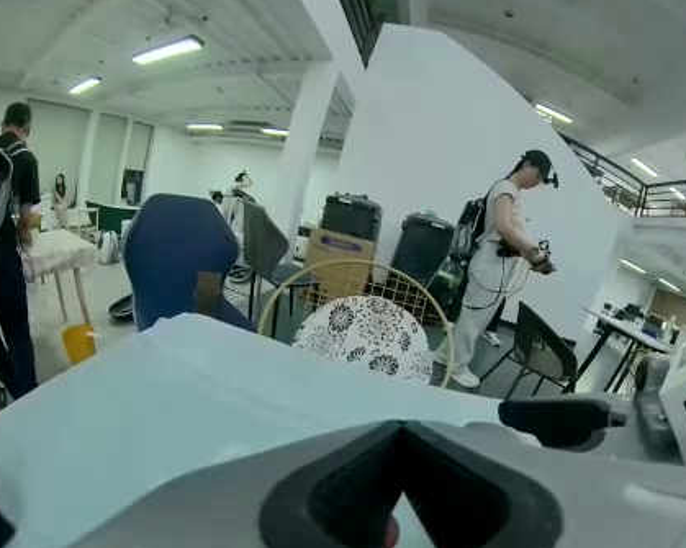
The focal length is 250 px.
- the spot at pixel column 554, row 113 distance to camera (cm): 388.4
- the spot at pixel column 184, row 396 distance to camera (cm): 24.5
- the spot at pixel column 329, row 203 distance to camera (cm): 239.0
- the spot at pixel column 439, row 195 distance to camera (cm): 264.3
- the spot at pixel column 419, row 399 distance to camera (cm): 29.9
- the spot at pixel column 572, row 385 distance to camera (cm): 118.9
